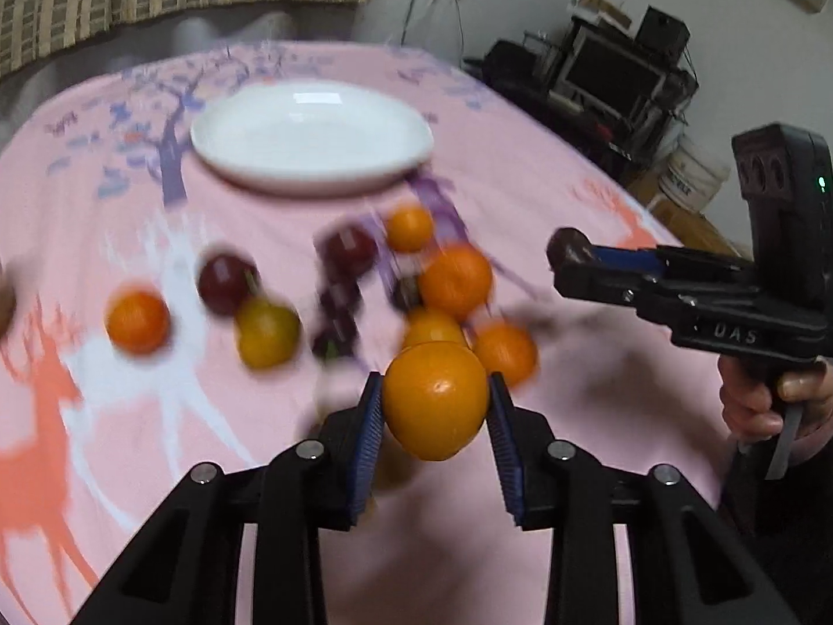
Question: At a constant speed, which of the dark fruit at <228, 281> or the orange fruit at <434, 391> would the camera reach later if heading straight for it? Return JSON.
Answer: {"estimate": "the dark fruit"}

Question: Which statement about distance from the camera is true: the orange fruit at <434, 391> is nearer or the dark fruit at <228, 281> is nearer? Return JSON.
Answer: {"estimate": "the orange fruit is nearer"}

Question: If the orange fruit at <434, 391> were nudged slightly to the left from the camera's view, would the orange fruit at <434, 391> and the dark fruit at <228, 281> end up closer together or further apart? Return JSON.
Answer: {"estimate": "closer together"}

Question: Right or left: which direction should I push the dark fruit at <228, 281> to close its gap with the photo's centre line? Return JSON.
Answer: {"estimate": "right"}

